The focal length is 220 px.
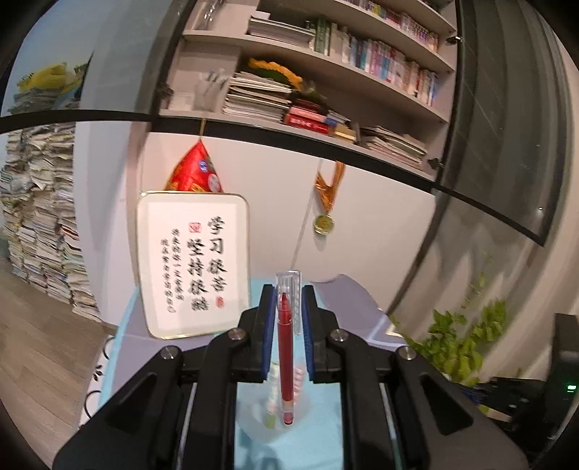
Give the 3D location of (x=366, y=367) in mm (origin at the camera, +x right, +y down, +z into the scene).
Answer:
(25, 43, 60)

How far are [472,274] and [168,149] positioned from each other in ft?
3.62

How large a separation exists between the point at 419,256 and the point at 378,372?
0.98m

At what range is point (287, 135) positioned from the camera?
1.945 feet

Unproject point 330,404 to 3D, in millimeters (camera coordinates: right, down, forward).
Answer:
(63, 264, 270)

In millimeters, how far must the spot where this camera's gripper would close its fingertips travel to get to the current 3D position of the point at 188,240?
258

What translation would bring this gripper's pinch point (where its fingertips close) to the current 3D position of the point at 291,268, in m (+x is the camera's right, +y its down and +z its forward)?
(0.004, 0.076, 0.630)

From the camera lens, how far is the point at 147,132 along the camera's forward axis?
482mm

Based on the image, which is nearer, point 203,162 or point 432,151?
point 203,162

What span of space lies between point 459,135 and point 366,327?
83.0cm

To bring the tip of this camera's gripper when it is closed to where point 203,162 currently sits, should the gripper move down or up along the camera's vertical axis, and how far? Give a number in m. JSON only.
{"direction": "up", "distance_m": 0.214}

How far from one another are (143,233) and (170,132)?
0.39m

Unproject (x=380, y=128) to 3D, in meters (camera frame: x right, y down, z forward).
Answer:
(0.339, -0.407, 0.720)

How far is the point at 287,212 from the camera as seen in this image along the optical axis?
2.194ft

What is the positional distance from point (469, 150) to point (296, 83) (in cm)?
73.3

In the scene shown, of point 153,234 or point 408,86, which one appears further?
point 408,86

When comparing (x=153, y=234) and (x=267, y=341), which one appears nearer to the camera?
(x=267, y=341)

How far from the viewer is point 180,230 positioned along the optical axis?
321 mm

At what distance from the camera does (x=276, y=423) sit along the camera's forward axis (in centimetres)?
22.1

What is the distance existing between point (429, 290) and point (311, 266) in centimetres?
57.5

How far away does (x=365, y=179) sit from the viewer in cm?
67.0

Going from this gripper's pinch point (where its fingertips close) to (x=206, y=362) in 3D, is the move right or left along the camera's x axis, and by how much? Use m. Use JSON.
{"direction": "left", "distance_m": 0.027}

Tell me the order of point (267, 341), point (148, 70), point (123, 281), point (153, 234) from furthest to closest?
point (123, 281)
point (148, 70)
point (153, 234)
point (267, 341)

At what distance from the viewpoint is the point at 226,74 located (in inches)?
20.77

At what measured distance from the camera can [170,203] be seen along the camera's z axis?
1.015ft

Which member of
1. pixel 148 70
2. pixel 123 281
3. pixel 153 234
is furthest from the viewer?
pixel 123 281

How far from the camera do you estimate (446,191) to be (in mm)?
700
